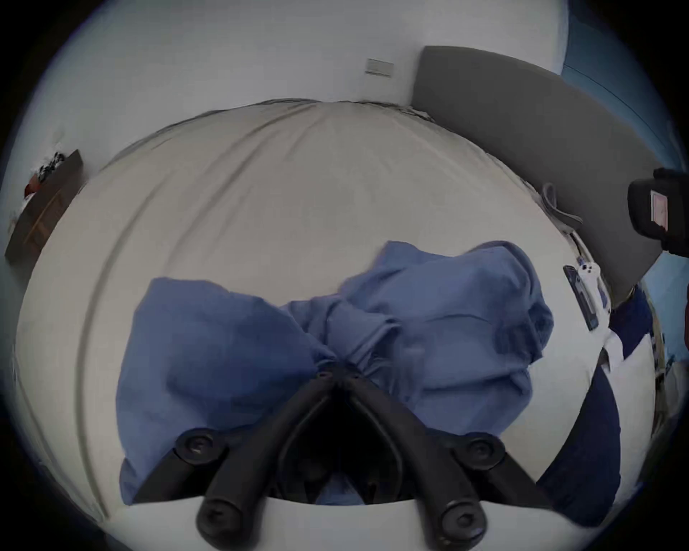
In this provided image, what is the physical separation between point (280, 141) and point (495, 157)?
2.753 feet

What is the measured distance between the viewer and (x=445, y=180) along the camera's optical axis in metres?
0.357

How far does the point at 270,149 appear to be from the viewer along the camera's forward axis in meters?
0.365

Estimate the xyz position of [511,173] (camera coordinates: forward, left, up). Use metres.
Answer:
(0.533, -0.626, 0.386)

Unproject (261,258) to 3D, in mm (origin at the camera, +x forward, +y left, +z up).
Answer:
(196, 85, 19)

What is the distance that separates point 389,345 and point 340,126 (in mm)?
628

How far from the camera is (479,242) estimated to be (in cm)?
25.2

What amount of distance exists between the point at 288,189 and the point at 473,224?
0.291m

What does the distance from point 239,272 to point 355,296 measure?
0.378ft

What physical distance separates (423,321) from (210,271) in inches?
8.07

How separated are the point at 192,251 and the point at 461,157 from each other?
0.706 metres

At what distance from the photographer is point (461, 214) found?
0.945 ft

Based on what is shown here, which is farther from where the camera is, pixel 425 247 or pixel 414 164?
pixel 414 164

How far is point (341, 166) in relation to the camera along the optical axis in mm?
331

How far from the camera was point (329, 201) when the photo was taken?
0.262m

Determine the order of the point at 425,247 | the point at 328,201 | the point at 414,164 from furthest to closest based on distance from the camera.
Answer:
the point at 414,164, the point at 328,201, the point at 425,247

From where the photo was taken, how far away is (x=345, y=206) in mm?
258

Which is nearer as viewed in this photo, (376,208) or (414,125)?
(376,208)

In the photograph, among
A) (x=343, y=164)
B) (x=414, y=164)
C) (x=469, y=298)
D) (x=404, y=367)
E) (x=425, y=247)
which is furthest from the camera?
(x=414, y=164)

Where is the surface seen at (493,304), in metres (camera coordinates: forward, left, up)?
(0.165, -0.146, -0.028)

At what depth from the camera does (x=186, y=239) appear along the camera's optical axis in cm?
20.2

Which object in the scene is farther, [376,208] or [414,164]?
[414,164]

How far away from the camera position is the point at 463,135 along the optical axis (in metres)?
0.726
